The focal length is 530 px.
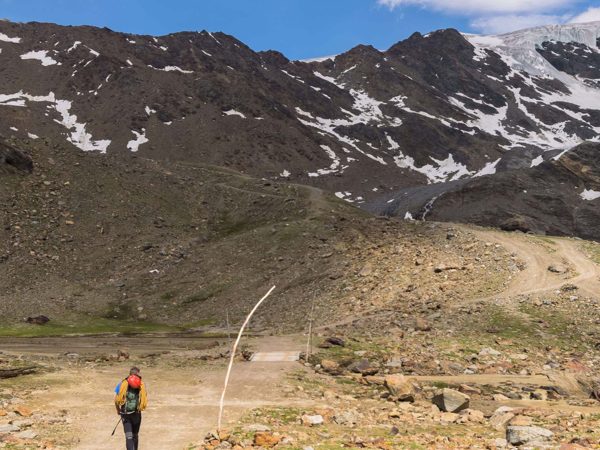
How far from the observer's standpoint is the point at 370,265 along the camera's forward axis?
177 ft

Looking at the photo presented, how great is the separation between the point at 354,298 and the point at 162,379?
23943 millimetres

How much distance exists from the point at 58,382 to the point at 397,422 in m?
17.0

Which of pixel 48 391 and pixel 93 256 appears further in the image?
pixel 93 256

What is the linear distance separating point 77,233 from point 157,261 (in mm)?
13311

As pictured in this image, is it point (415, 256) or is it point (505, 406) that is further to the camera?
point (415, 256)

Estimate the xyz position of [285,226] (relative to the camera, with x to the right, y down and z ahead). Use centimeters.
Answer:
(-192, 27, 7043)

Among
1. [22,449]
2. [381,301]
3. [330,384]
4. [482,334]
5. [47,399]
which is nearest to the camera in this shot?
[22,449]

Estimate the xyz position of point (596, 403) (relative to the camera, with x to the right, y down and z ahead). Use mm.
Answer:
(13564, 8212, 24402)

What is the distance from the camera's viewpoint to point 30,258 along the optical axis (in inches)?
2547

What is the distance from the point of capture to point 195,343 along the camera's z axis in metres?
41.3

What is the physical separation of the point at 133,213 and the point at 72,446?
6561 cm

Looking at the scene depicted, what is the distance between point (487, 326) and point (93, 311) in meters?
40.0

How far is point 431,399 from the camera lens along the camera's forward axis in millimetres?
24830

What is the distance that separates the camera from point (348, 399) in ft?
82.3

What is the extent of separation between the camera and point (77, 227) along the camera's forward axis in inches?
2860

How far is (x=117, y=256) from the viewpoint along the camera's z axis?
68.0m

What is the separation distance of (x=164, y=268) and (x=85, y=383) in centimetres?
3912

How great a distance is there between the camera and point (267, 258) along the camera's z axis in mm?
62699

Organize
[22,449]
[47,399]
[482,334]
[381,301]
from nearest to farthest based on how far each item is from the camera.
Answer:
[22,449]
[47,399]
[482,334]
[381,301]

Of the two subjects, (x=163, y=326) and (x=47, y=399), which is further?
(x=163, y=326)

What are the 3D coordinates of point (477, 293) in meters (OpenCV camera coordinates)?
(15.12, 5.85, 45.44)

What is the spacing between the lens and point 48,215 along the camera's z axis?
7404 cm
